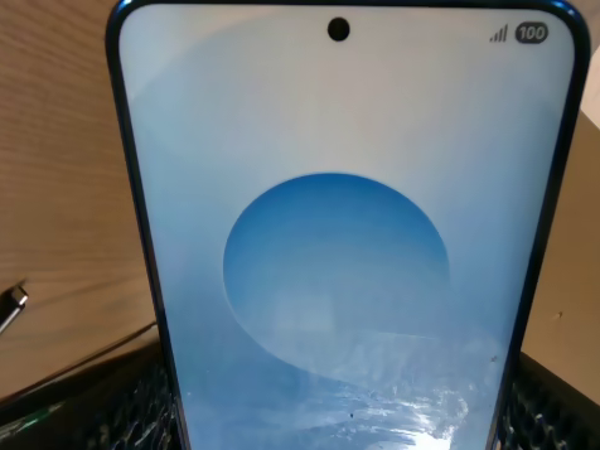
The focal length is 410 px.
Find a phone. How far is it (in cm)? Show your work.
Position in the image: (347, 131)
Endpoints: (140, 226), (548, 226)
Size in pixels = 548 - 140 = 408 px
Physical size ≈ 7.3 cm
Distance from the camera = focal length * physical size / size in pixels = 410 * 7.3 / 408 = 7.3 cm
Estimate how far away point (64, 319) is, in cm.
29.1
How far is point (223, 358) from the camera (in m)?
0.09
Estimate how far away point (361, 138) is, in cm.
6.7
